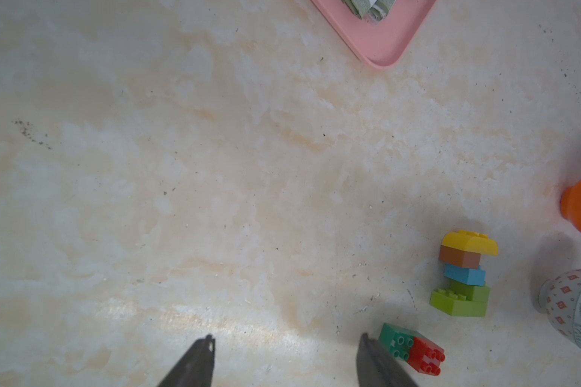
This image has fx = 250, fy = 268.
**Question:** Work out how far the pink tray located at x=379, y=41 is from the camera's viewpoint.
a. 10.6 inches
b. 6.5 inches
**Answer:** a. 10.6 inches

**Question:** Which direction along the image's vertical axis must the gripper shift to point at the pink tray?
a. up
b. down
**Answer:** a. up

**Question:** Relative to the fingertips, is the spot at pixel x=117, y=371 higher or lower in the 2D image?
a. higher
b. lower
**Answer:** b. lower

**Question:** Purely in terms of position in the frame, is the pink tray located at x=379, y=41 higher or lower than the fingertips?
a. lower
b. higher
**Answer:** b. higher

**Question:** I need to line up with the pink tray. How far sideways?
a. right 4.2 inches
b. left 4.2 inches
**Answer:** a. right 4.2 inches

